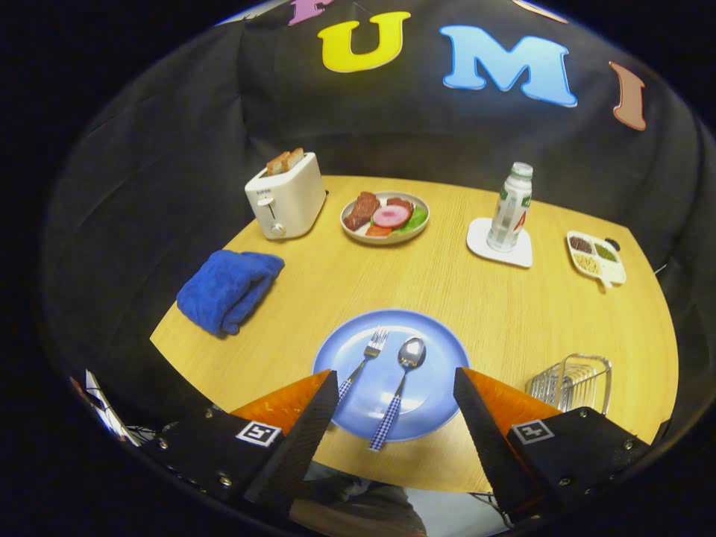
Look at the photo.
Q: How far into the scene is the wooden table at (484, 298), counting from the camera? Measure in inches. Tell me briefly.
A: About 13.9in.
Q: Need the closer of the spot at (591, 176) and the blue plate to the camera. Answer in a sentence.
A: The blue plate is closer to the camera.
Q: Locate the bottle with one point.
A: (511, 207)
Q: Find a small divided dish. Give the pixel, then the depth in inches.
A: (595, 256), 13.7in
